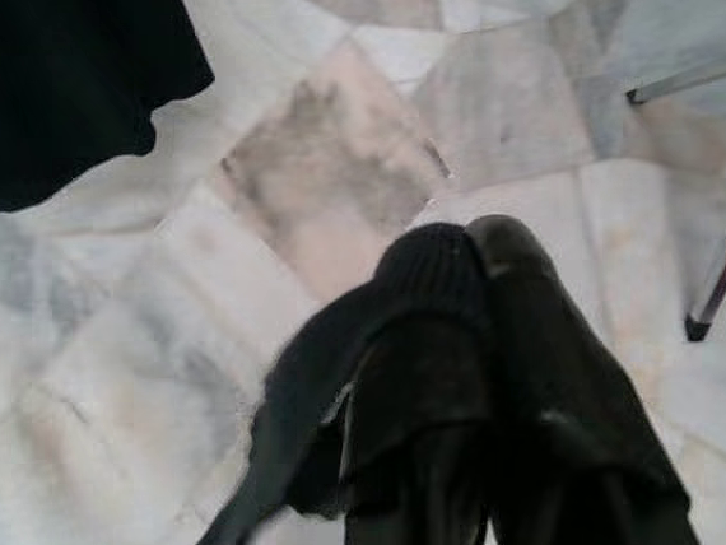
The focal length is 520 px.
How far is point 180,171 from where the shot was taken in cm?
83.1

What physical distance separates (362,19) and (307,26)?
101mm

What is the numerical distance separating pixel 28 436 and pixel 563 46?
1039mm

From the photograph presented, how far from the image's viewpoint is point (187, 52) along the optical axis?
64.7 centimetres

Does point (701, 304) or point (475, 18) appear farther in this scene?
point (475, 18)

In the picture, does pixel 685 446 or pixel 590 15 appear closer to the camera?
pixel 685 446

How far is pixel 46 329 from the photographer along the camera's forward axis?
739 mm

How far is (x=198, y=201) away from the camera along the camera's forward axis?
0.81m

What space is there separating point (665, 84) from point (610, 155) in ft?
0.42

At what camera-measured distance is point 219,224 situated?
79.5 centimetres

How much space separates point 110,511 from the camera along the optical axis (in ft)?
2.15

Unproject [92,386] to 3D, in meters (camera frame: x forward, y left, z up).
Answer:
(0.709, 0.370, -0.156)

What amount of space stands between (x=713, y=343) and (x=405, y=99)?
1.992 ft

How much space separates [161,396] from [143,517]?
15.0 cm

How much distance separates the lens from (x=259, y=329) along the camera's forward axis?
73.3 cm

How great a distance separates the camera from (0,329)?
0.74 m

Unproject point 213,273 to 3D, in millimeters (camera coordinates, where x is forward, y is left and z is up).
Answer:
(765, 220, -1)

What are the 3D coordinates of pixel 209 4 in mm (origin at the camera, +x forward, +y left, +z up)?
(962, 285, 500)

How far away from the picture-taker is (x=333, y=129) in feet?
2.81

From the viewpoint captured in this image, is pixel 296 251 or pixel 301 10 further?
pixel 301 10

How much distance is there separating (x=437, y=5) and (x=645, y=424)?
40.10 inches
